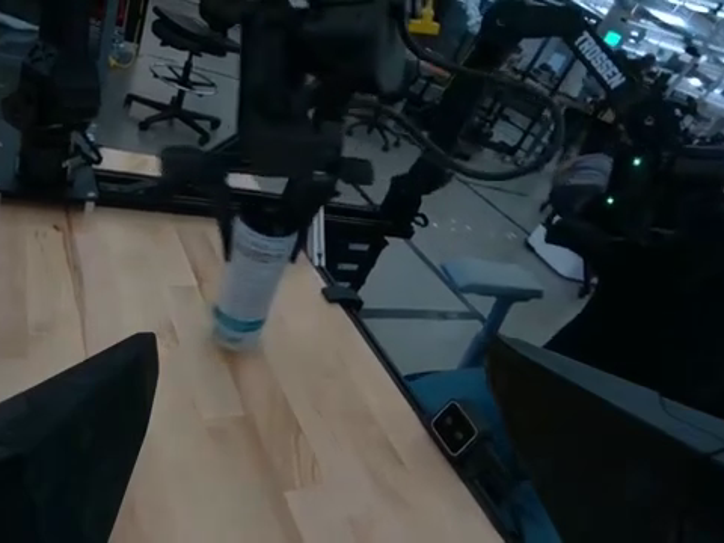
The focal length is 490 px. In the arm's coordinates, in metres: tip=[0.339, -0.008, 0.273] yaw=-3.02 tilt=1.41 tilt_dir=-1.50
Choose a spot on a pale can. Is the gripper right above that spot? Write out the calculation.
Pale can: at (245, 288)
Where the gripper would land: below the picture
Offset right in the picture ≈ -0.002 m
Offset up in the picture ≈ 0.316 m
Picture right, in the arm's axes = (cos(yaw), sin(yaw)) = (cos(-3.02), sin(-3.02)) = (-0.993, -0.121)
Picture up, in the arm's axes = (-sin(yaw), cos(yaw)) = (0.121, -0.993)
Move = offset right × picture right + offset up × picture up = -0.002 × (-0.993, -0.121) + 0.316 × (0.121, -0.993) = (0.040, -0.314) m
Goal = tip + move = (0.339, -0.008) + (0.040, -0.314) = (0.379, -0.322) m
Length of the move = √(0.040² + (-0.314)²) = 0.317 m
Lined up (within 0.02 m)? 0.317 ≥ 0.02, so no
